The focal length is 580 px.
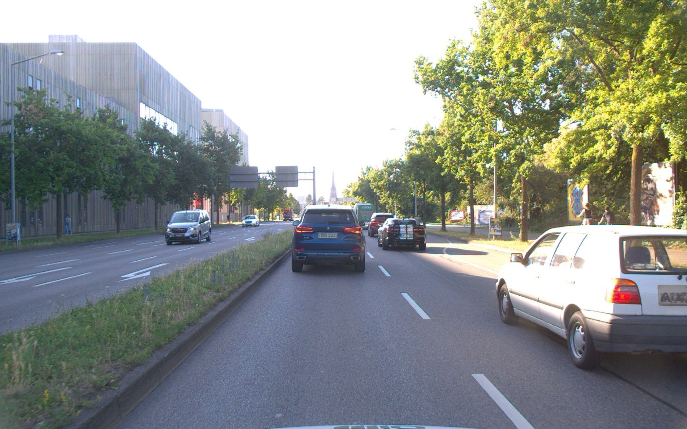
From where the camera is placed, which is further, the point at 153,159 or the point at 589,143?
the point at 153,159

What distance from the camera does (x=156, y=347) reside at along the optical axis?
5596mm

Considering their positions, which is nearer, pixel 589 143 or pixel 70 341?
pixel 70 341

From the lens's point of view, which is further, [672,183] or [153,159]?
[153,159]

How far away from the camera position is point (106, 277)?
14184 mm

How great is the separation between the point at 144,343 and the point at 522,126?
21.9 m

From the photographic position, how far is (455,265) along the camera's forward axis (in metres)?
17.6

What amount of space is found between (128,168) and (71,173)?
11.2 metres

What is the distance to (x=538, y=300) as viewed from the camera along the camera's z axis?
7.16 meters

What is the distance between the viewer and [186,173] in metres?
63.8

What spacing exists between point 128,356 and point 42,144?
35.4 m

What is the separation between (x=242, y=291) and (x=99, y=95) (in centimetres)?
6852

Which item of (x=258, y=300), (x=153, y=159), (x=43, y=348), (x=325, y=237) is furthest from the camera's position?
(x=153, y=159)

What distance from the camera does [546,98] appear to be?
24.1 metres

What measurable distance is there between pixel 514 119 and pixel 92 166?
27.3 metres

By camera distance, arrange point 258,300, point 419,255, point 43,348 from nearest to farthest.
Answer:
1. point 43,348
2. point 258,300
3. point 419,255

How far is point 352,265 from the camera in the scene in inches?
600

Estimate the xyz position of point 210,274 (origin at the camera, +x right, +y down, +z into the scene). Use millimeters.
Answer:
(-2643, 1157, 11023)

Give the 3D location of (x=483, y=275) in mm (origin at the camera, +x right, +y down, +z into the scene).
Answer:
(3422, 1580, 14762)

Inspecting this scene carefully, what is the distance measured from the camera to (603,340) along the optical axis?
18.1ft

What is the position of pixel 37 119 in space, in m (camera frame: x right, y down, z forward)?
(-18.43, -5.13, 34.15)

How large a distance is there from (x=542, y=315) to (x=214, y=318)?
13.7 feet

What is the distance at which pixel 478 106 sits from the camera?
93.0 ft
